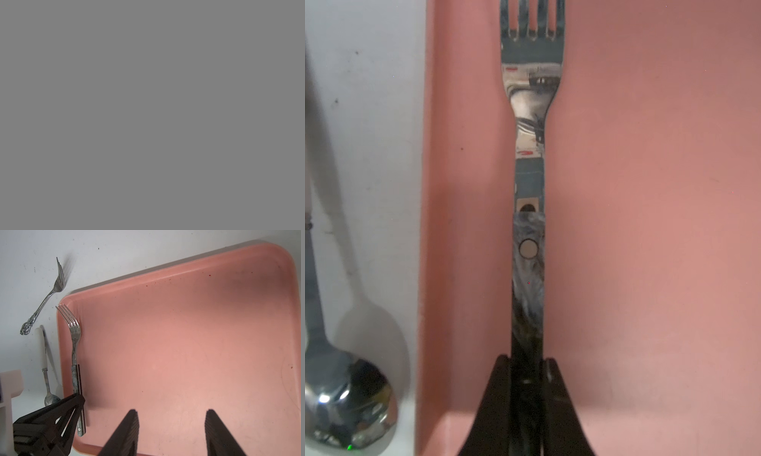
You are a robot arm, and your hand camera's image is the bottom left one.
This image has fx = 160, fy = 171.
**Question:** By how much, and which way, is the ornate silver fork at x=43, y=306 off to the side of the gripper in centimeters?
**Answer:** Left by 27.5 centimetres.

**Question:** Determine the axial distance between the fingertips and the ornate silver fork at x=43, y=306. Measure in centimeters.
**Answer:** 25.4 centimetres.

